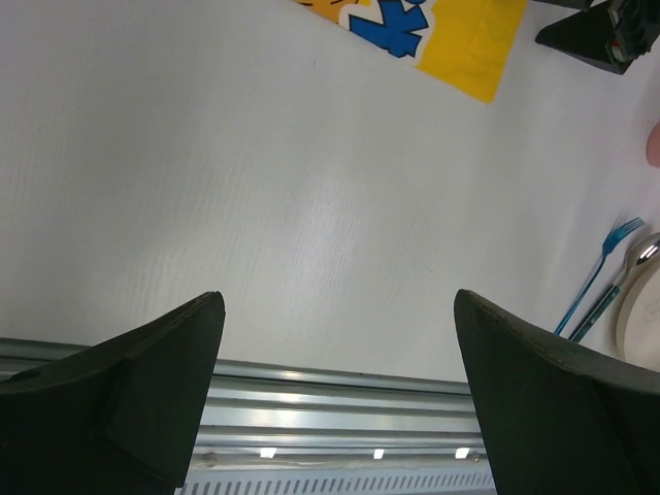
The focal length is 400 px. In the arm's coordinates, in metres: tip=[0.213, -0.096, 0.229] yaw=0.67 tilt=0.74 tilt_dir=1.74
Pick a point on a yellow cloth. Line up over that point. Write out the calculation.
Yellow cloth: at (468, 36)
Going straight down, the gripper lands at: (239, 216)
Offset right in the picture ~ 0.223 m
Offset up in the picture ~ 0.158 m
Picture right, in the arm's axes = (cos(yaw), sin(yaw)) = (cos(0.67), sin(0.67)) = (0.784, 0.621)
Picture up, in the arm's axes = (-sin(yaw), cos(yaw)) = (-0.621, 0.784)
Move = offset right * picture right + offset up * picture up = 0.223 * (0.784, 0.621) + 0.158 * (-0.621, 0.784) = (0.077, 0.262) m
Target = tip + move = (0.213, -0.096) + (0.077, 0.262) = (0.290, 0.166) m
Distance to move = sqrt(0.077**2 + 0.262**2) = 0.273 m
Lined up already (within 0.02 m)? 0.273 >= 0.02, so no
